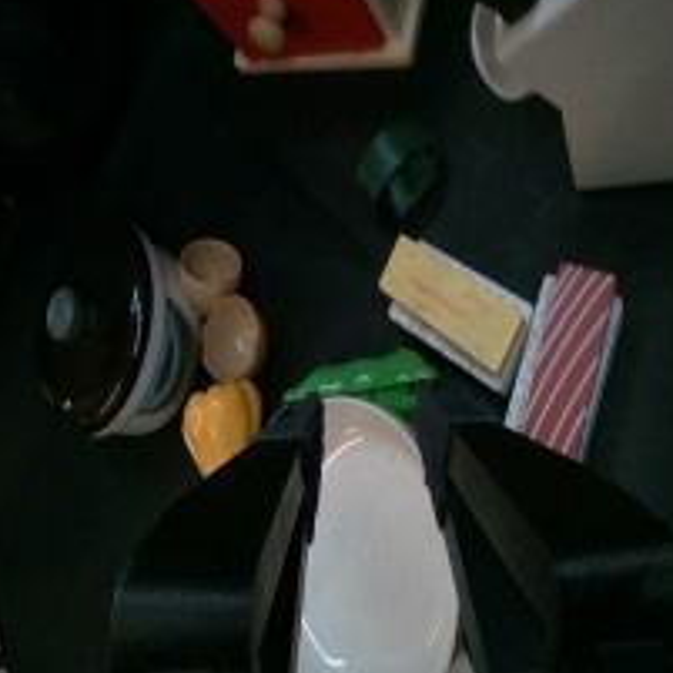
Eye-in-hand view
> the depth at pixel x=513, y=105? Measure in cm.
31.9 cm from the camera.
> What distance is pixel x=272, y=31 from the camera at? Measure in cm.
Somewhere near 37.2 cm.
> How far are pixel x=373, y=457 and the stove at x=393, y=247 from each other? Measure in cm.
I can't see the stove here.
